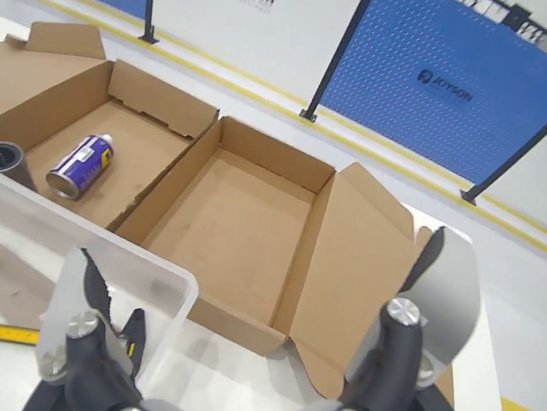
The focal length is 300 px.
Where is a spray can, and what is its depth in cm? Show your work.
Location: (76, 172)
Edges: (56, 191), (111, 140)
Span in the image = √((111 − 56)² + (191 − 140)²) = 75 px
Actual span ≈ 10.4 cm
Depth = focal length × actual span / span in the image = 300 × 10.4 / 75 = 41.6 cm
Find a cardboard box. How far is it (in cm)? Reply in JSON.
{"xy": [316, 265], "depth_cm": 36.7}
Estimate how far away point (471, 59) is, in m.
1.78
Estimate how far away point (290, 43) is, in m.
2.13
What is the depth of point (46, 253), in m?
0.35
